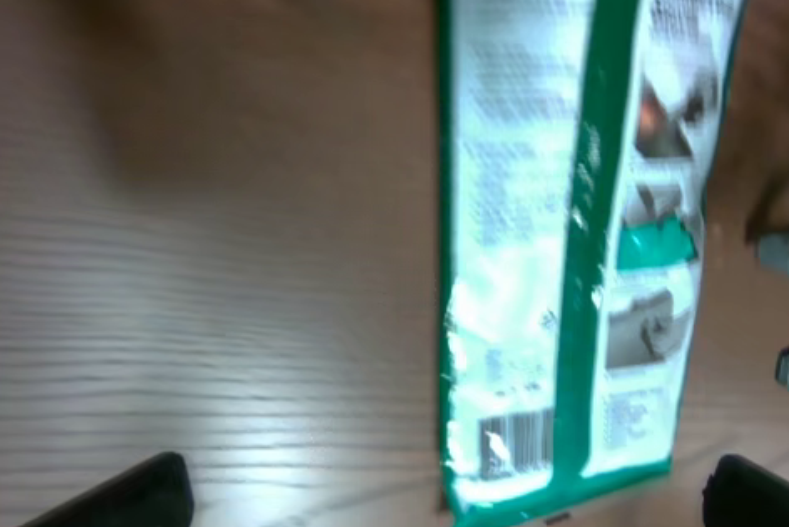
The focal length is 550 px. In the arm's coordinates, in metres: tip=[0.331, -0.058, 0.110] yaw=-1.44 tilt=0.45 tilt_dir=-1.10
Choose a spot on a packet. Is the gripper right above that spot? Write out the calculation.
Packet: at (585, 72)
Spot straight below the gripper: (306, 290)
Error right in the image ≈ 0.105 m
Error up in the image ≈ 0.079 m
Image right, in the arm's axes = (cos(yaw), sin(yaw)) = (cos(-1.44), sin(-1.44)) = (0.130, -0.991)
Image up, in the arm's axes = (-sin(yaw), cos(yaw)) = (0.991, 0.130)
Move = error right × image right + error up × image up = 0.105 × (0.130, -0.991) + 0.079 × (0.991, 0.130) = (0.092, -0.094) m
New position = tip + move = (0.331, -0.058) + (0.092, -0.094) = (0.423, -0.152) m
Length of the move = √(0.092² + (-0.094)²) = 0.132 m
Lined up (within 0.02 m)? 0.132 ≥ 0.02, so no
